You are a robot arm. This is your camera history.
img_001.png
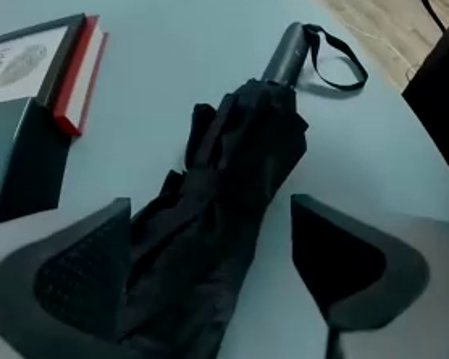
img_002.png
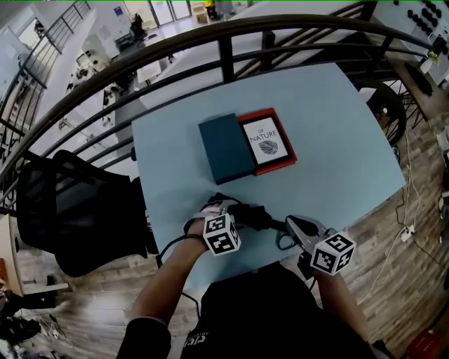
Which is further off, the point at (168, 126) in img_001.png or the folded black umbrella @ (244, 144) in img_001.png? The point at (168, 126) in img_001.png
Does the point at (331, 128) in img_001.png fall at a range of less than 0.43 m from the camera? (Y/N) Y
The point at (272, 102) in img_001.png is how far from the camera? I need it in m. 0.159 m
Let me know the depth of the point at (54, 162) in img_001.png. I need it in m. 0.197 m
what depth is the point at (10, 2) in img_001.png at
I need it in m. 0.362 m
